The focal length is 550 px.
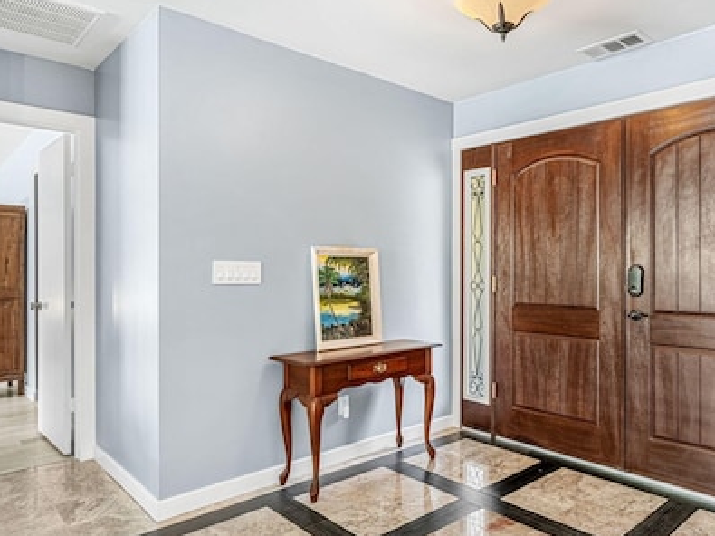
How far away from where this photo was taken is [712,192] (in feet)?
8.73

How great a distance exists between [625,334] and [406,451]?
159 centimetres

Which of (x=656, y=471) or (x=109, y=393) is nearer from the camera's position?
(x=656, y=471)

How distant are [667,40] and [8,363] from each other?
20.0ft

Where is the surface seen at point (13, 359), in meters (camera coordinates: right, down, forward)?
(-3.25, 0.87, 5.72)

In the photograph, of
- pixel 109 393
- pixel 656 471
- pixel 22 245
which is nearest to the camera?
pixel 656 471

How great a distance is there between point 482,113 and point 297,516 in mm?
2873

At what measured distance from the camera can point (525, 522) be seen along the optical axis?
2.60 meters

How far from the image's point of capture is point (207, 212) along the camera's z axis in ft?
9.71

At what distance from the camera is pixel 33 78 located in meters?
3.47

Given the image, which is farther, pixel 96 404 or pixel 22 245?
pixel 22 245

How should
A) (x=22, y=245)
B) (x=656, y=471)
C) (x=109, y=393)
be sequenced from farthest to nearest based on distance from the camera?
1. (x=22, y=245)
2. (x=109, y=393)
3. (x=656, y=471)

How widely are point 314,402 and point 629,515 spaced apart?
166 cm

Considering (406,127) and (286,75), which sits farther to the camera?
(406,127)

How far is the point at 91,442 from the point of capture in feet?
12.1

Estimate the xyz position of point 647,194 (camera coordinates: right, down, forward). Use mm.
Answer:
(1615, -408, 2920)

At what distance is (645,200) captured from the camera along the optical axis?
2.93 meters

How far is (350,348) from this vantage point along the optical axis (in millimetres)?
3392

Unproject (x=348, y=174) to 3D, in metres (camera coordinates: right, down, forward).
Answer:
(-0.04, -0.59, 3.54)

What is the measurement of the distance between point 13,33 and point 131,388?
77.9 inches

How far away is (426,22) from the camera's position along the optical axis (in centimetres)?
283

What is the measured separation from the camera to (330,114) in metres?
3.44

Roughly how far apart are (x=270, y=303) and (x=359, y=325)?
1.98 ft
